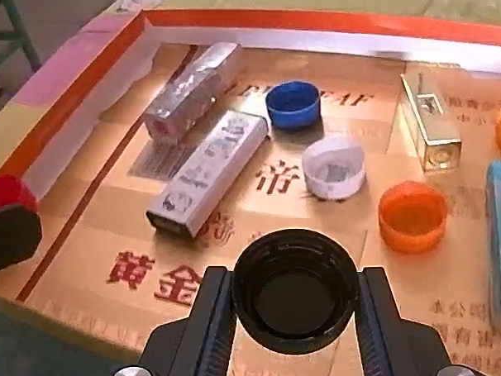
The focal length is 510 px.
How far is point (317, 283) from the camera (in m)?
0.121
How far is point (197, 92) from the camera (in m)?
0.288
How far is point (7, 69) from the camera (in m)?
1.677
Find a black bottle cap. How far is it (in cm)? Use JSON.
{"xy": [297, 301], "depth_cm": 12.0}
